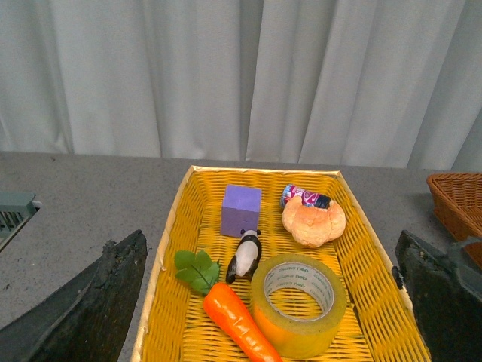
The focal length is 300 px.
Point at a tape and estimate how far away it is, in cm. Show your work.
Position in the image: (298, 338)
Endpoints: (251, 306), (345, 306)
Size in pixels = 345 - 251 = 94 px
Actual size ≈ 10.5 cm
Distance from the camera = focal length × actual size / size in pixels = 300 × 10.5 / 94 = 33.5 cm
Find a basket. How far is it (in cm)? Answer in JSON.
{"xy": [456, 191], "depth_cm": 57.5}
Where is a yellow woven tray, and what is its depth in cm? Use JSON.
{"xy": [379, 331], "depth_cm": 34.6}
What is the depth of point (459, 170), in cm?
74.2
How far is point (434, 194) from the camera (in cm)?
54.8
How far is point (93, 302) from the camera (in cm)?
6.8
